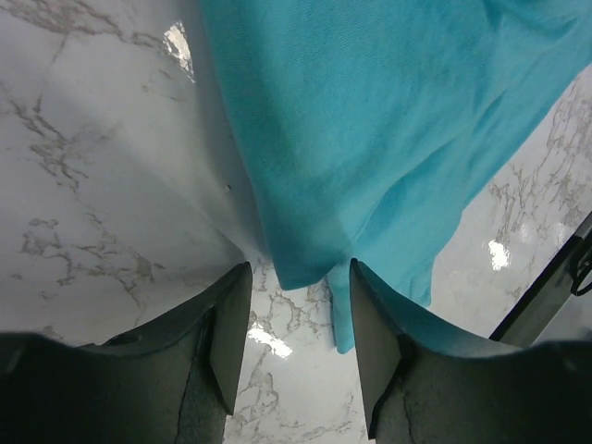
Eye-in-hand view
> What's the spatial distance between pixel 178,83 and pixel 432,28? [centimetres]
8.9 centimetres.
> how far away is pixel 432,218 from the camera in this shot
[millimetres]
191 millimetres.
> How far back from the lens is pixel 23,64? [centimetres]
8.6 centimetres.
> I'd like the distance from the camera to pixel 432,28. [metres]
0.126 metres.
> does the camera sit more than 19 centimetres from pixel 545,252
Yep.
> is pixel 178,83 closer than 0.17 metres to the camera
Yep.
